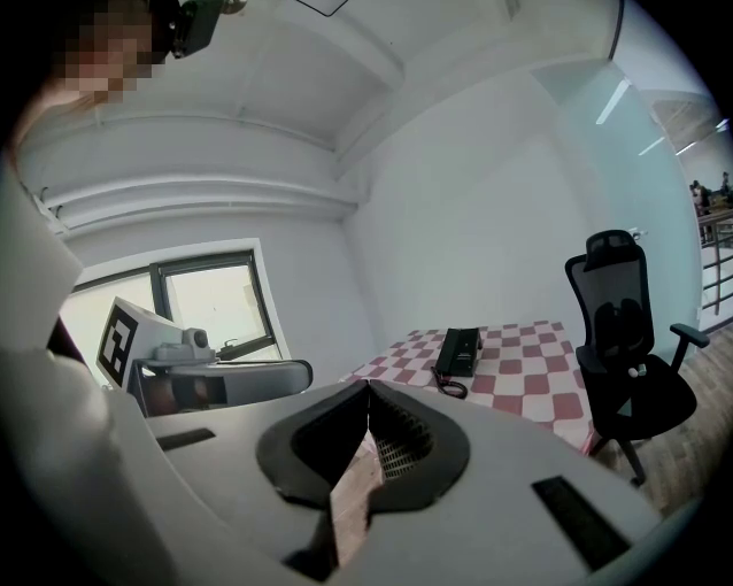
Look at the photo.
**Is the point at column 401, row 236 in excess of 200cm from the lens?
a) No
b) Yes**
a

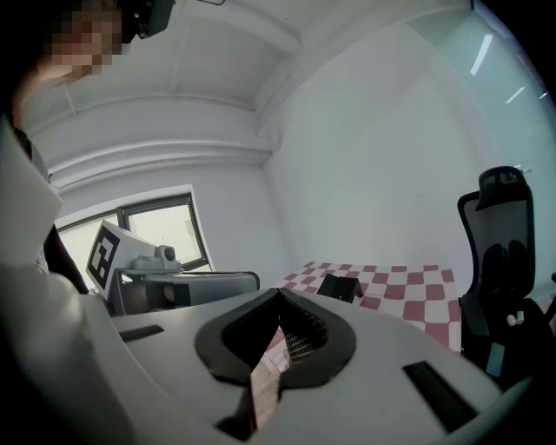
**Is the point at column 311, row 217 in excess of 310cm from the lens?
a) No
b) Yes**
a

